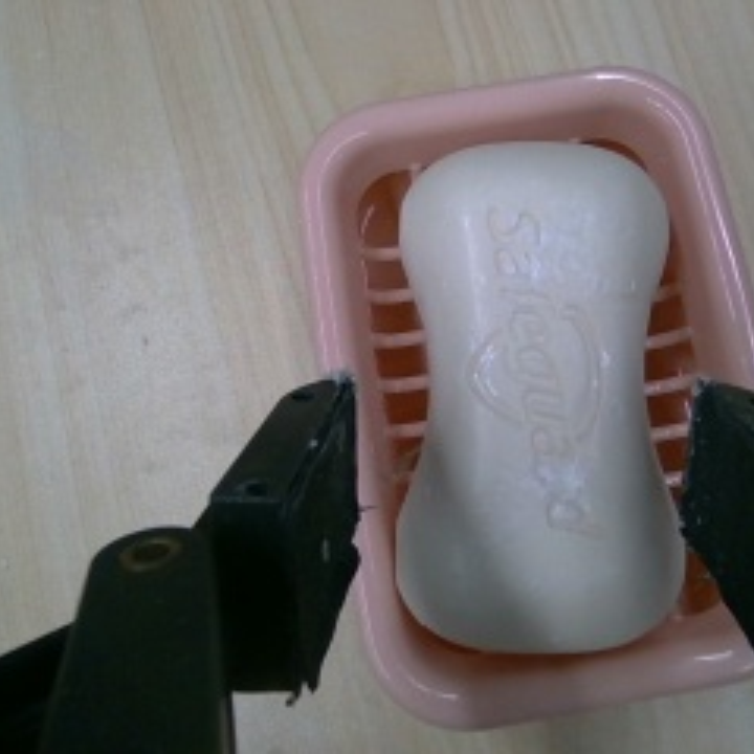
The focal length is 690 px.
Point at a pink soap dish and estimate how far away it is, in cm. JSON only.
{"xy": [611, 108], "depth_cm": 14.3}
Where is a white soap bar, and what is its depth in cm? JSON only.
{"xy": [535, 538], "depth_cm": 11.1}
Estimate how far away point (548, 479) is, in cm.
11.2
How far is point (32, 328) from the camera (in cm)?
16.7
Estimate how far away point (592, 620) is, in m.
0.114
